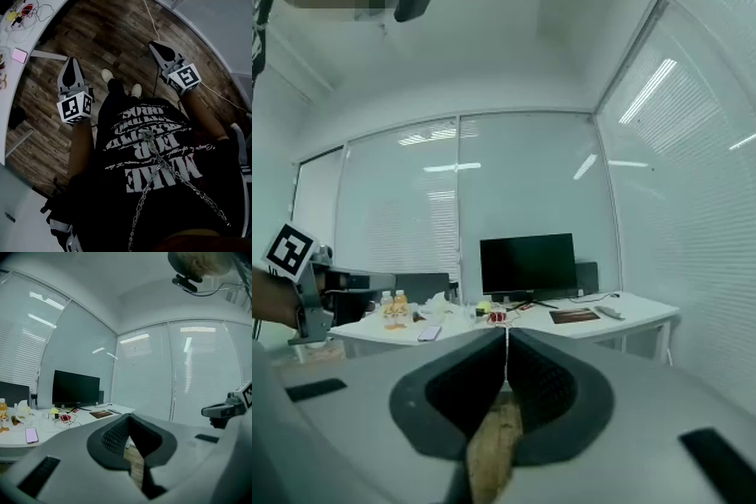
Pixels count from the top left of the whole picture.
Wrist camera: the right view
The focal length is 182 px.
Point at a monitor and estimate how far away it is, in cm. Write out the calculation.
Location: (528, 265)
Edge pixels: (481, 267), (574, 261)
Apparent size = √((574 - 481)² + (267 - 261)²) = 93 px
True size ≈ 61.5 cm
Depth = focal length × true size / apparent size = 182 × 61.5 / 93 = 120.4 cm
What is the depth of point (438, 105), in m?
1.489
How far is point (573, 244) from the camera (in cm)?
135.2
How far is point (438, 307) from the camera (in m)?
1.064
